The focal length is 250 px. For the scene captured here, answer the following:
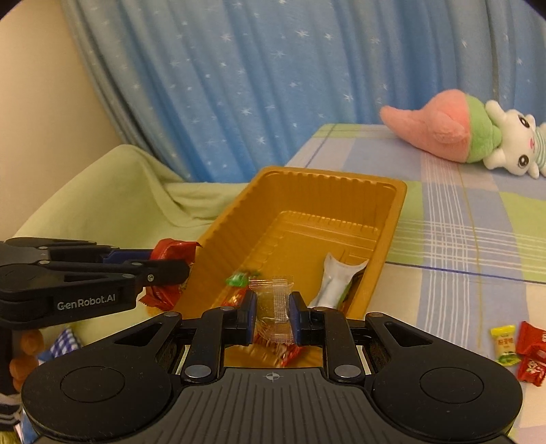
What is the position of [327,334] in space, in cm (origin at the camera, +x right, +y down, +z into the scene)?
(1.8, 3.2, 7.8)

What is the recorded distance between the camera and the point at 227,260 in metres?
0.331

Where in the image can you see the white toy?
(515, 150)

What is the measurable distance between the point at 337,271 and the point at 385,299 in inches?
2.47

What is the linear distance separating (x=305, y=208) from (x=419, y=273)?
189mm

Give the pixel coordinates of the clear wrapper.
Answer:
(274, 301)

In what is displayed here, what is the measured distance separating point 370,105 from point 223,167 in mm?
672

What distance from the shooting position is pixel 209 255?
311mm

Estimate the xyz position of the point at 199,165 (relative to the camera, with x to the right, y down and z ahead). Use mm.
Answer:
(-330, -320, 1088)

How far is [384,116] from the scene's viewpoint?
1.501 feet

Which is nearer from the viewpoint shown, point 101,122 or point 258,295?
point 258,295

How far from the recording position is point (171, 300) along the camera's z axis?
18.3 cm

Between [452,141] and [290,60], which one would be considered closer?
[452,141]

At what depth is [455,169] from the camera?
0.362m

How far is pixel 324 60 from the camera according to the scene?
0.545 metres

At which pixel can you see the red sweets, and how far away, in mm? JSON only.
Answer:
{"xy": [286, 355], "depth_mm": 226}

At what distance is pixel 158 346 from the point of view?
0.215 feet

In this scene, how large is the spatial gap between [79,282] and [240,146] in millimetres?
970

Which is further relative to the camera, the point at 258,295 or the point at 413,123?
the point at 413,123

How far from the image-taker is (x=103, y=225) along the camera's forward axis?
0.886m
